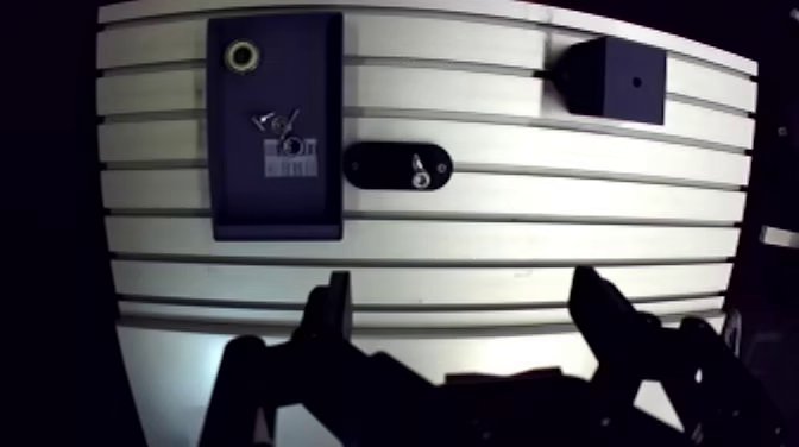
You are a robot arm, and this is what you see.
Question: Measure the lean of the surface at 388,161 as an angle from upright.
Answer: Approximately 73°.

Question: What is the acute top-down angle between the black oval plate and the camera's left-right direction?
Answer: Approximately 1°.

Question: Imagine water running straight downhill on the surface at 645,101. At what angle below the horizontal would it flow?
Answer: Approximately 1°.

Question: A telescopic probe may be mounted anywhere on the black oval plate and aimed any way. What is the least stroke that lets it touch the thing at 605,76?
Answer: Approximately 130 mm.

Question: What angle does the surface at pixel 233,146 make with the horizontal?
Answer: Approximately 3°.

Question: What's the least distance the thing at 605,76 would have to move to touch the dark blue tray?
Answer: Approximately 209 mm.

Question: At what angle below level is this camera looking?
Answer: Approximately 74°.

